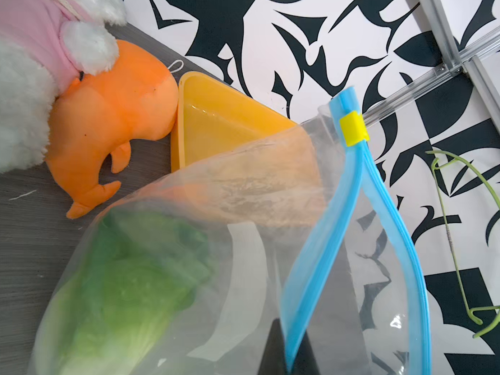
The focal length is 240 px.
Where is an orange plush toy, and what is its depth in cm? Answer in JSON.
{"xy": [117, 106], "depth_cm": 29.1}
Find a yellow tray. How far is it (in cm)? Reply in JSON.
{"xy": [223, 119], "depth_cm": 51.2}
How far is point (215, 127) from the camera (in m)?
0.492
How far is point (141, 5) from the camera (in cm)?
42.1
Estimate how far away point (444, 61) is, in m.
0.620
